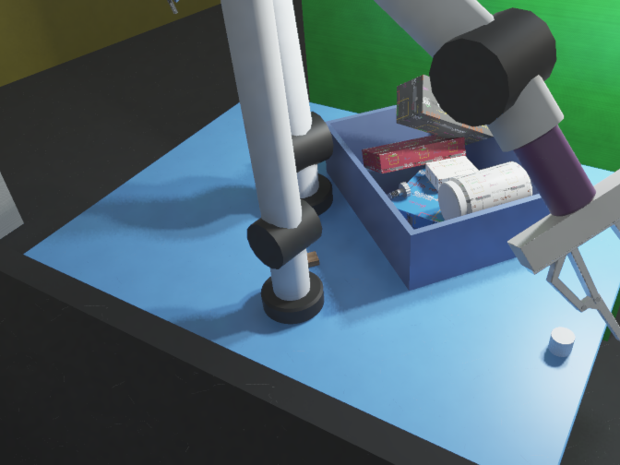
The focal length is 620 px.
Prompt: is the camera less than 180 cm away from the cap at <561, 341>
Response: Yes.

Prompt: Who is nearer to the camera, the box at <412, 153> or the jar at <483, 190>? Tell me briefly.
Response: It's the jar.

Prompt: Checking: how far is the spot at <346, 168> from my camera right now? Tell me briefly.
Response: 119.6 cm from the camera.

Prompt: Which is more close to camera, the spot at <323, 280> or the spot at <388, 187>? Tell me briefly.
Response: The spot at <323, 280>.

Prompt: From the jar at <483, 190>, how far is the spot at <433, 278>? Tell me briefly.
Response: About 16.7 cm apart.

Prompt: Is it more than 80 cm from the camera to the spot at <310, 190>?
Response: Yes.

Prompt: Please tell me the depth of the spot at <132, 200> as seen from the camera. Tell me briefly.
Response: Somewhere near 131.1 cm.

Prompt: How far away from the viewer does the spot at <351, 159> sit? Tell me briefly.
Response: Maybe 115.3 cm.

